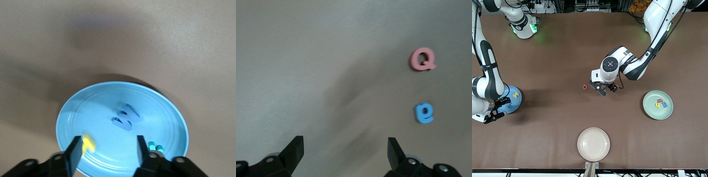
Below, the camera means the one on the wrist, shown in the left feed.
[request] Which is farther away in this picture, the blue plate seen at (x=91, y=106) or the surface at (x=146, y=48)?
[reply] the blue plate seen at (x=91, y=106)
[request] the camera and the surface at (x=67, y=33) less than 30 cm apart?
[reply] yes
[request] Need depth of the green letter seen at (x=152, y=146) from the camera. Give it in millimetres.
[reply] Depth: 227 mm.
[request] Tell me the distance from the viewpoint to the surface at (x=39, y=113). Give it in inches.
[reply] Approximately 9.4 in.
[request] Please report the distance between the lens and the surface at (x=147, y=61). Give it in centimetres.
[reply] 18.7 cm from the camera.
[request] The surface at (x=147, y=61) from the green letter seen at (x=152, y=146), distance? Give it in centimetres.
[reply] About 13.6 cm apart.
